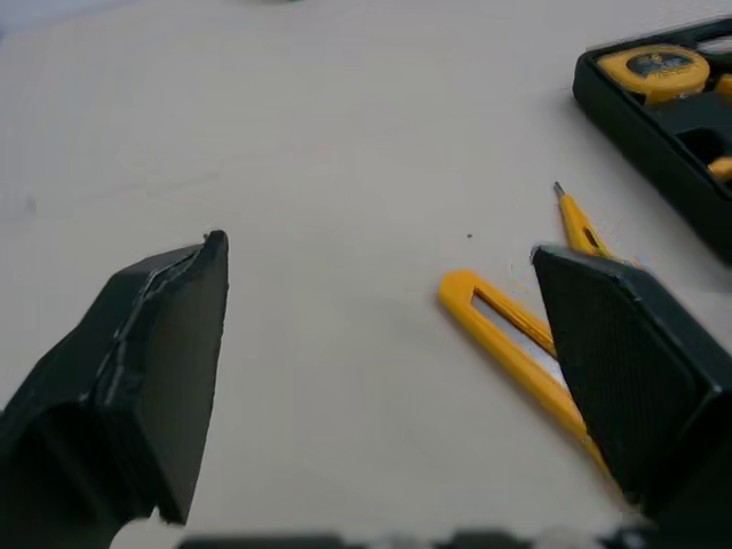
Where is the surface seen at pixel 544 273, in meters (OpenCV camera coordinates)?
(0.038, 0.000, 0.095)

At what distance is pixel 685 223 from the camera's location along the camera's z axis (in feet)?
0.79

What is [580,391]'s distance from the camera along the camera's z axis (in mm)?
82

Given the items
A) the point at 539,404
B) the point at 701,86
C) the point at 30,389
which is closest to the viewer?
the point at 30,389

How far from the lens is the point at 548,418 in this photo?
7.50 inches

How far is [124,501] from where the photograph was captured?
2.46 inches

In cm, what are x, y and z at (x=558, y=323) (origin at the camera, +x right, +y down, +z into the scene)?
(3.9, 1.0, 9.0)

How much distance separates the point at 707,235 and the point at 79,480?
277 millimetres

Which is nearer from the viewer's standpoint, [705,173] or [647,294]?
[647,294]

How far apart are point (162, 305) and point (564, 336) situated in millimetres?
72

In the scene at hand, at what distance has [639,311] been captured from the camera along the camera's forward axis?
2.52 inches

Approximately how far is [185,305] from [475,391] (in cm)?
16.3

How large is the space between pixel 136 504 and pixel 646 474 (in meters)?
0.07

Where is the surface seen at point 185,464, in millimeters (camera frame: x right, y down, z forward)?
(-28, 29, 68)

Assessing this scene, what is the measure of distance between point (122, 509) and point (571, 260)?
0.08m

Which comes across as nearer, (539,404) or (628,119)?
(539,404)

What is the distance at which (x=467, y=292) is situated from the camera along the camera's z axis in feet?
0.78

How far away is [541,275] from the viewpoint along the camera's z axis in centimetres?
9.7

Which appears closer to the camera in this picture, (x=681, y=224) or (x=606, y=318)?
(x=606, y=318)

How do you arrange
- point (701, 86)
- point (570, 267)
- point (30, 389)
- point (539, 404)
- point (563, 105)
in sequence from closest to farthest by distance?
point (30, 389)
point (570, 267)
point (539, 404)
point (701, 86)
point (563, 105)

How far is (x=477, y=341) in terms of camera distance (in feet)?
0.73

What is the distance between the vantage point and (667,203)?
25.5 centimetres

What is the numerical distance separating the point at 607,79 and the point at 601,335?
0.30 metres
